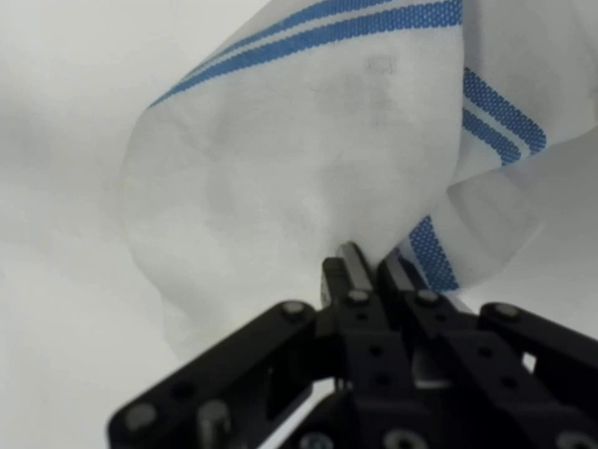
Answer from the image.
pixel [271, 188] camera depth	18.7 centimeters.
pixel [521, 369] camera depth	9.5 centimeters.
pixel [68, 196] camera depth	32.0 centimeters.
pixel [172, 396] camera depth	8.8 centimeters.
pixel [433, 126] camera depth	16.9 centimeters.
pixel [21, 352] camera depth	40.1 centimeters.
